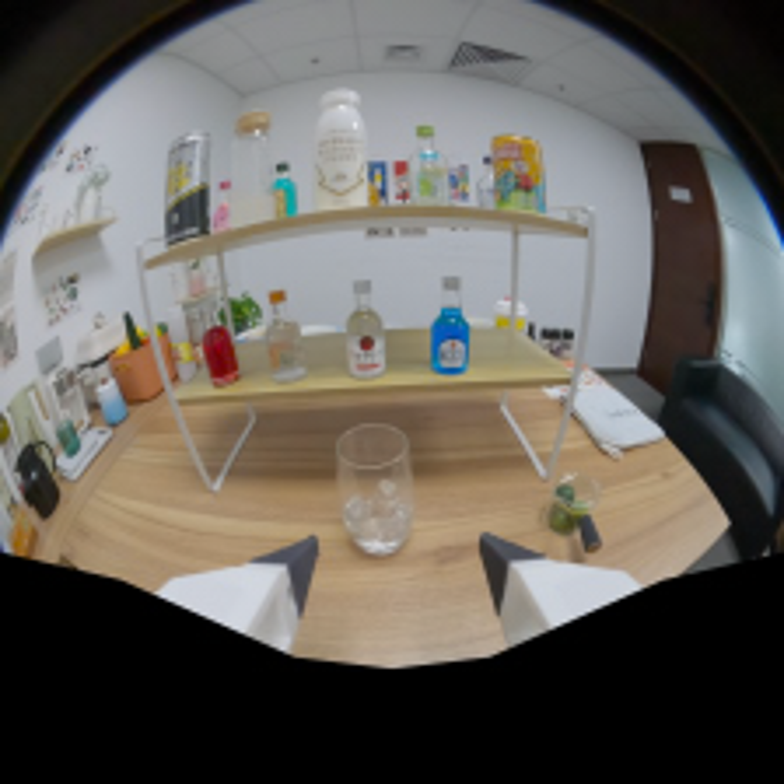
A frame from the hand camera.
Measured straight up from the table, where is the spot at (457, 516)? 0cm
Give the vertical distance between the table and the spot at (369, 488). 11cm
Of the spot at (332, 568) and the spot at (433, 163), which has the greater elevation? the spot at (433, 163)
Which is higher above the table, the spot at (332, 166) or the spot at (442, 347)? the spot at (332, 166)
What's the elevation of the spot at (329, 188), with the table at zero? 35cm
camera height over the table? 29cm
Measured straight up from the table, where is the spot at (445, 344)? 19cm
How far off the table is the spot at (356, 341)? 20cm
